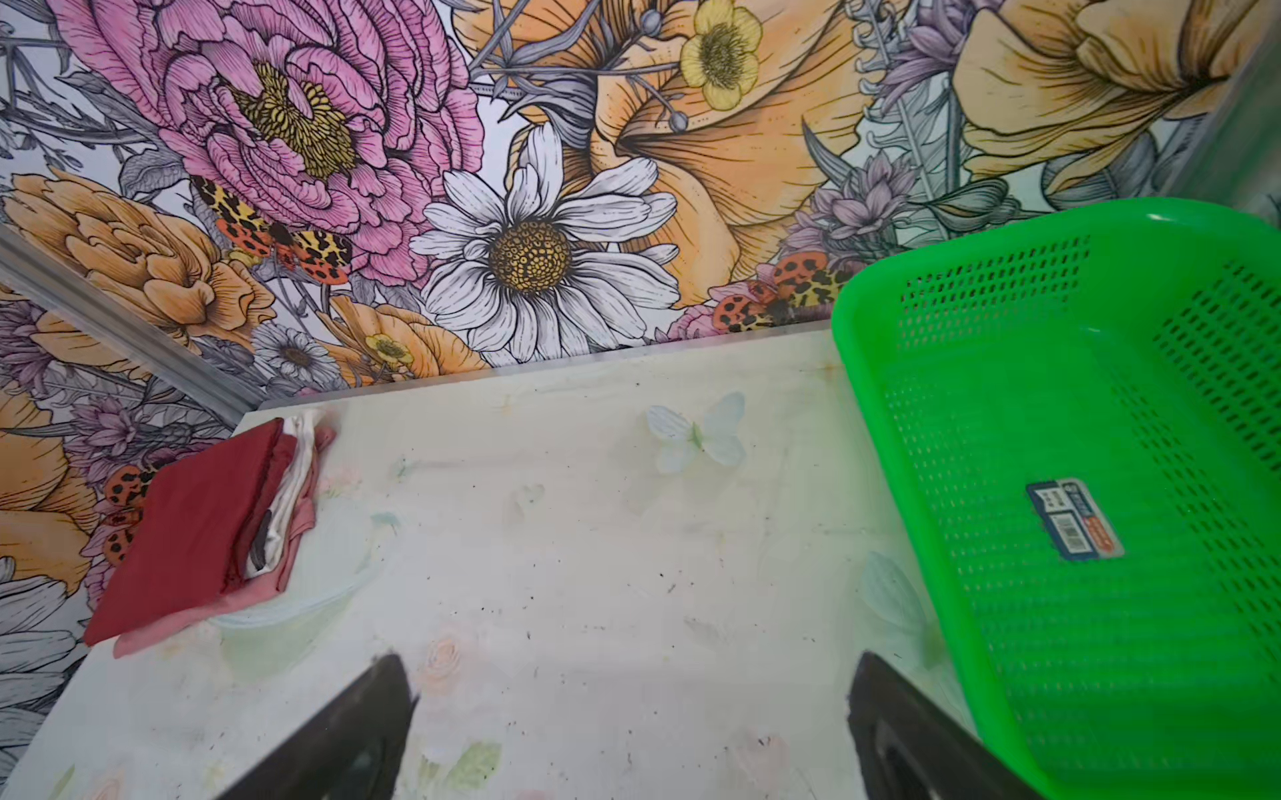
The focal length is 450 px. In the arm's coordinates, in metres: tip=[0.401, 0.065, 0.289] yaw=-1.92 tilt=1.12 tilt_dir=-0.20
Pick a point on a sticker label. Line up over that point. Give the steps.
Sticker label: at (1074, 521)
Going straight down, the gripper lands at: (749, 744)
Gap right in the image ≈ 0.242 m
Gap up in the image ≈ 0.115 m
Image right, in the arm's axes = (cos(yaw), sin(yaw)) = (cos(-1.92), sin(-1.92)) = (-0.342, -0.940)
Image up, in the arm's axes = (-sin(yaw), cos(yaw)) = (0.940, -0.342)
Move = gap right × image right + gap up × image up = 0.242 × (-0.342, -0.940) + 0.115 × (0.940, -0.342) = (0.025, -0.267) m
Goal = tip + move = (0.401, 0.065) + (0.025, -0.267) = (0.426, -0.202) m
Distance to move = √(0.025² + (-0.267)²) = 0.268 m
Lined up already (within 0.02 m)? 0.268 ≥ 0.02, so no
